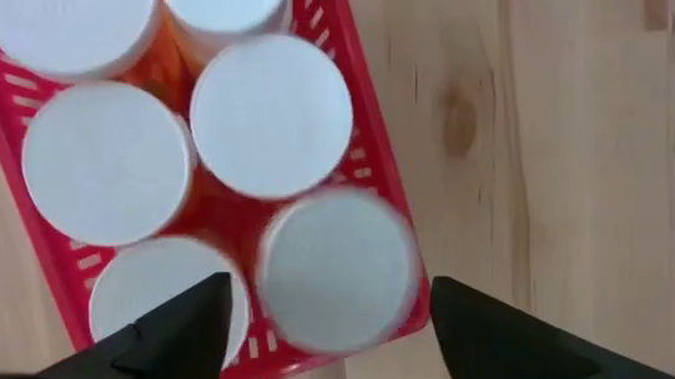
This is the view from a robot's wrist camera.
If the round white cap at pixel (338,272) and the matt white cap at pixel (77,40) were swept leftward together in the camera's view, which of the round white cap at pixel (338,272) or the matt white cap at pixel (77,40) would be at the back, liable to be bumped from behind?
The round white cap.
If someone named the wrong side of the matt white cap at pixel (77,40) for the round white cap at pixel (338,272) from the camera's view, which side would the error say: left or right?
Left.
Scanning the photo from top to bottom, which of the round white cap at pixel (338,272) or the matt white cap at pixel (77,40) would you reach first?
The matt white cap.
